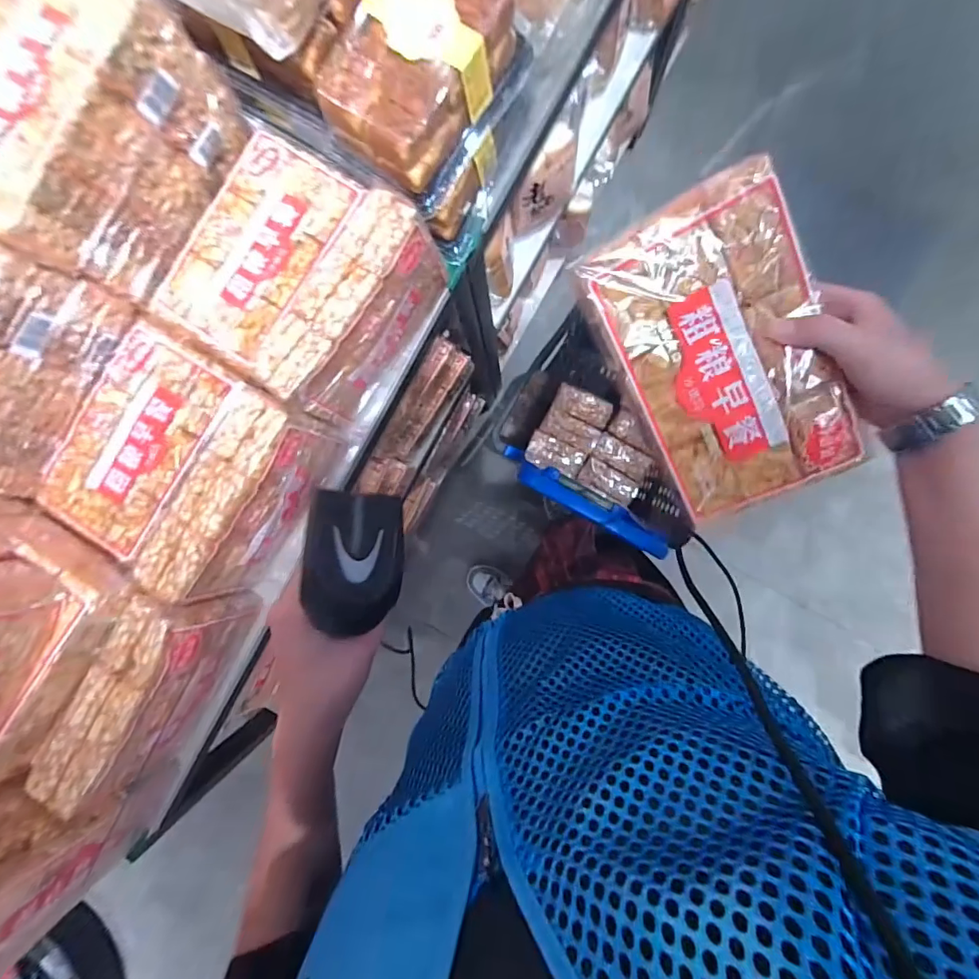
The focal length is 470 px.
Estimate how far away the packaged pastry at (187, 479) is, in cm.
54.4
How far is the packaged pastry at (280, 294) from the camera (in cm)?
53.8
